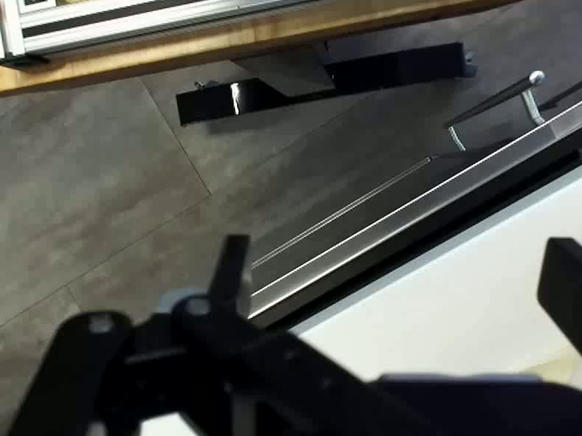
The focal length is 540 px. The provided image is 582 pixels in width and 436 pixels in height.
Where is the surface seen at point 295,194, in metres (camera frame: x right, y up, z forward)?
(0.011, 0.057, 1.294)

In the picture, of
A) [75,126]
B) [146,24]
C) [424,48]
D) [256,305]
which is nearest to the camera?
[146,24]

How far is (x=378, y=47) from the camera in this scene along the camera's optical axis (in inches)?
48.18

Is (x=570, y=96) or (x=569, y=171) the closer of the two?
(x=569, y=171)

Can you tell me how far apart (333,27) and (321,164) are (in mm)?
827

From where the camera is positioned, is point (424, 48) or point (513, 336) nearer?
point (513, 336)

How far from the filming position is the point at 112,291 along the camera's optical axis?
140.6 centimetres

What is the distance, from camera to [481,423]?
0.285 feet

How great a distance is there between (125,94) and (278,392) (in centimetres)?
136.1

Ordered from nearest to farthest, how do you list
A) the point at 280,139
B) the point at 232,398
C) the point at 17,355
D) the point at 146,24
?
the point at 232,398
the point at 146,24
the point at 280,139
the point at 17,355

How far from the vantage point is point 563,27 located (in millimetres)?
1155

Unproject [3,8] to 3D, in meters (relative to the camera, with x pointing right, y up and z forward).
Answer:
(-0.244, 0.178, 0.456)

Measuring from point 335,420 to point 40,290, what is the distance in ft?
5.006

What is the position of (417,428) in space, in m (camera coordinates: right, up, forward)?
(0.017, -0.029, 0.074)

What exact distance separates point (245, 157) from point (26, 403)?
48.47 inches

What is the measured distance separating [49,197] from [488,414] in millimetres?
1475

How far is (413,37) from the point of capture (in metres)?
1.209

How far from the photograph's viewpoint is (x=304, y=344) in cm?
9.7

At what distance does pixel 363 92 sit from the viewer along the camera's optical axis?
1.238m

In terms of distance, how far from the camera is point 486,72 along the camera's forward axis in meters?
1.189

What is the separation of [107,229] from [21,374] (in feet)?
1.567

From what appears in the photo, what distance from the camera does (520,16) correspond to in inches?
45.99
